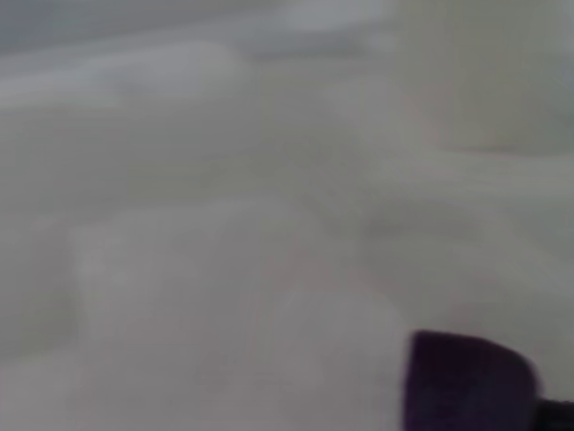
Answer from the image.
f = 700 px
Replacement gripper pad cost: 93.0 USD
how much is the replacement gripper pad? The replacement gripper pad costs 93.0 USD.
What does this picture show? A very blurry view of a pale greyish surface with faint patches, plus a dark purplish-black rounded shape at the bottom right that may be part of the gripper.
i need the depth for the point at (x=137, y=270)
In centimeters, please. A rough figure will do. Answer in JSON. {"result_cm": 27}
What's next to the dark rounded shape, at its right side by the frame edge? A smaller black piece is next to it on the right.
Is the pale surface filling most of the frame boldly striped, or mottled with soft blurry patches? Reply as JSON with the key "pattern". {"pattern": "mottled with soft blurry patches"}
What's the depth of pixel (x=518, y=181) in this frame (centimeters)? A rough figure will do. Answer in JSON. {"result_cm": 28}
